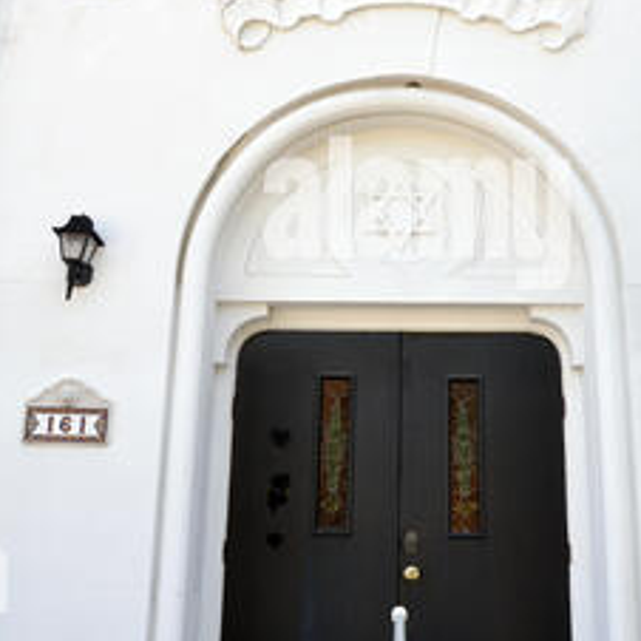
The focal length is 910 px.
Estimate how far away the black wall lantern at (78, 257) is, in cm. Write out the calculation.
Opposite edges: (74, 214), (87, 287)
Real size: about 35.2 cm
Apparent size = sqrt((87 - 74)^2 + (287 - 214)^2) = 74 px
Depth = focal length * real size / apparent size = 910 * 35.2 / 74 = 432.9 cm
